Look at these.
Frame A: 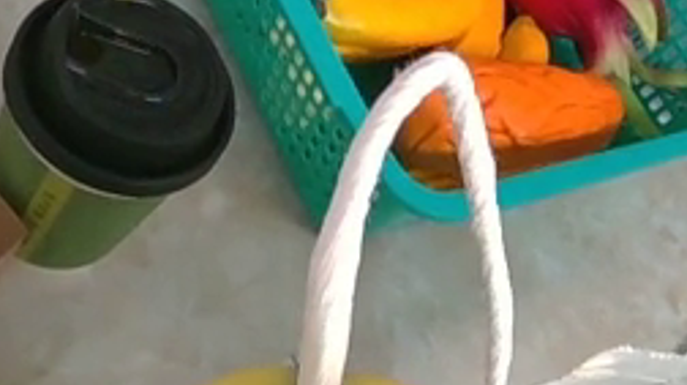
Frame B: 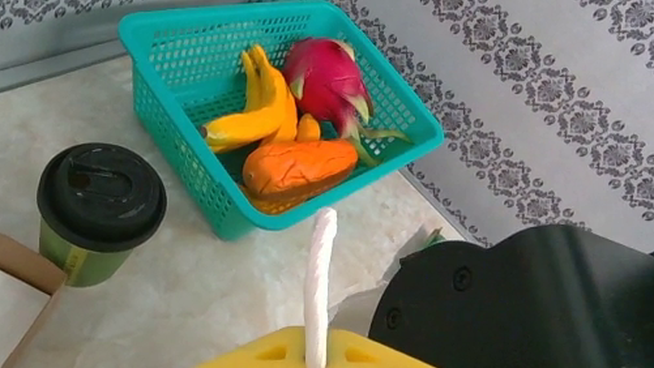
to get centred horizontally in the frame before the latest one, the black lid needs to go right.
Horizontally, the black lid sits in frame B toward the left.
